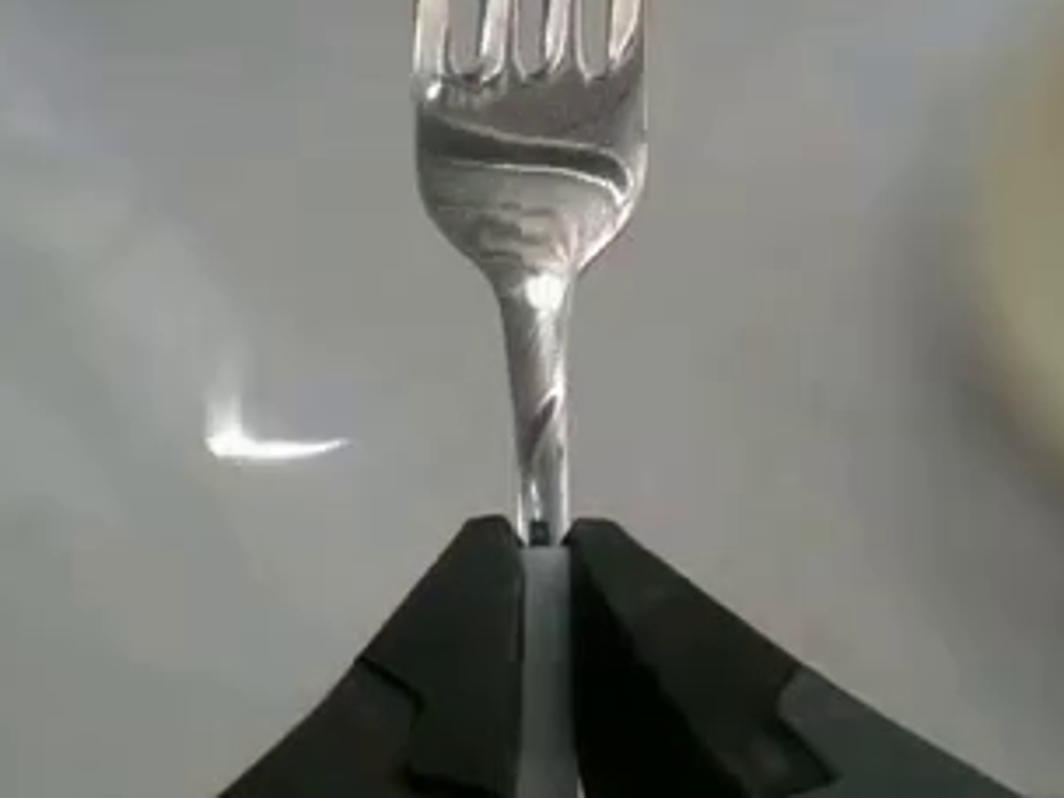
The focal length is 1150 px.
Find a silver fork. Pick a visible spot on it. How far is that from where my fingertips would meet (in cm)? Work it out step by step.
Where the fingertips would meet: pixel (571, 590), depth: about 10.9 cm
Silver fork: pixel (530, 120), depth: about 11.5 cm
Forward = object depth - fingertip depth = 11.5 - 10.9 = 0.6 cm
Right of the fingertips: about -0.4 cm
Down from the fingertips: about -4.6 cm
Total distance = sqrt(forward^2 + right^2 + down^2) = sqrt(0.6^2 + (-0.4)^2 + (-4.6)^2) = 4.7 cm
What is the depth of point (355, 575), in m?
0.249
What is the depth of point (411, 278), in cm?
27.4
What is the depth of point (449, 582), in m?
0.090
